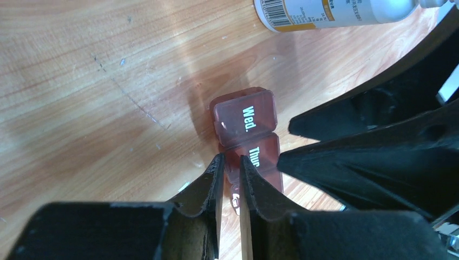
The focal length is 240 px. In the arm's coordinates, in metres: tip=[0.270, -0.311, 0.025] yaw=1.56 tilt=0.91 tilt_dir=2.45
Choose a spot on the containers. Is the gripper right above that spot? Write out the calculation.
Containers: at (246, 116)
Spot straight below the gripper: (215, 152)
Error right in the picture ≈ 0.005 m
Error up in the picture ≈ 0.029 m
Picture right, in the arm's axes = (cos(yaw), sin(yaw)) = (cos(1.56), sin(1.56)) = (0.011, 1.000)
Picture up, in the arm's axes = (-sin(yaw), cos(yaw)) = (-1.000, 0.011)
Move = error right × picture right + error up × picture up = 0.005 × (0.011, 1.000) + 0.029 × (-1.000, 0.011) = (-0.029, 0.005) m
New position = tip + move = (0.270, -0.311) + (-0.029, 0.005) = (0.241, -0.306) m
Distance to move = √((-0.029)² + 0.005²) = 0.029 m
Lined up (within 0.02 m)? 0.029 ≥ 0.02, so no
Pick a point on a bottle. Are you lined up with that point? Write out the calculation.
Bottle: at (324, 13)
Spot straight below the gripper: (215, 152)
Error right in the picture ≈ 0.038 m
Error up in the picture ≈ 0.086 m
Picture right, in the arm's axes = (cos(yaw), sin(yaw)) = (cos(1.56), sin(1.56)) = (0.011, 1.000)
Picture up, in the arm's axes = (-sin(yaw), cos(yaw)) = (-1.000, 0.011)
Move = error right × picture right + error up × picture up = 0.038 × (0.011, 1.000) + 0.086 × (-1.000, 0.011) = (-0.086, 0.039) m
New position = tip + move = (0.270, -0.311) + (-0.086, 0.039) = (0.184, -0.272) m
Distance to move = √((-0.086)² + 0.039²) = 0.094 m
Lined up (within 0.02 m)? 0.094 ≥ 0.02, so no
